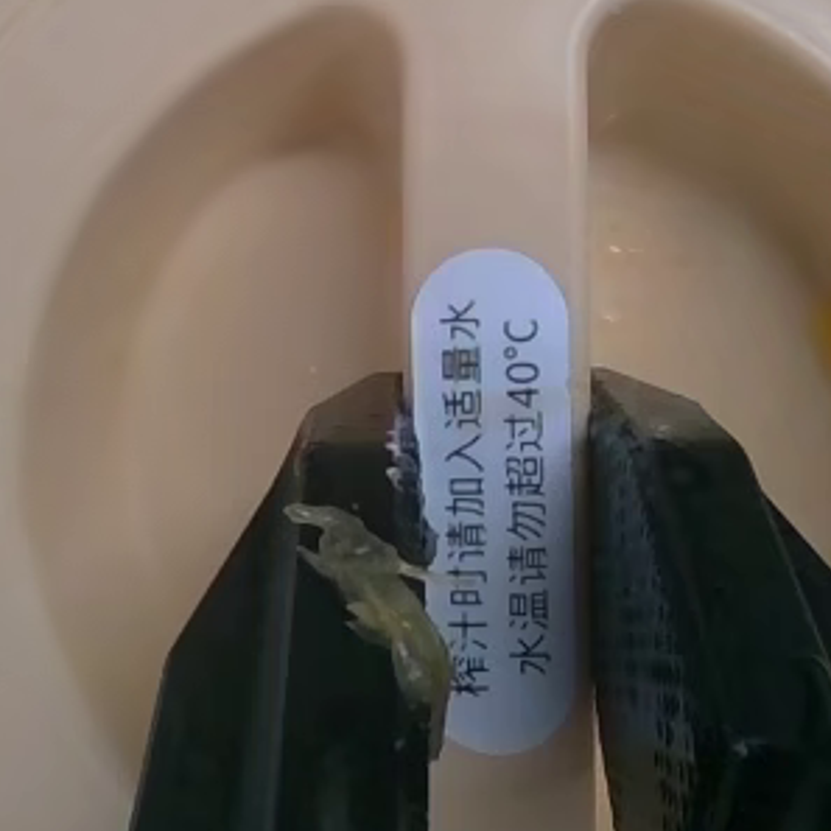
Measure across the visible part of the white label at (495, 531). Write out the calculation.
Actual size ≈ 4.1 cm
Opposite edges: (488, 250), (502, 753)
Size in the image = √((502 − 488)² + (753 − 250)²) = 503 px
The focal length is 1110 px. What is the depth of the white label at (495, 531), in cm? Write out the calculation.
Distance = focal length × actual size ÷ size in the image = 1110 × 4.1 ÷ 503 = 9.0 cm
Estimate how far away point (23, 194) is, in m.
0.105
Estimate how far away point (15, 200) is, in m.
0.105
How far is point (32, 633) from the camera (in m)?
0.100
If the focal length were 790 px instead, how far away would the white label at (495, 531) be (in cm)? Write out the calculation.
Distance = focal length × actual size ÷ size in the image = 790 × 4.1 ÷ 503 = 6.4 cm
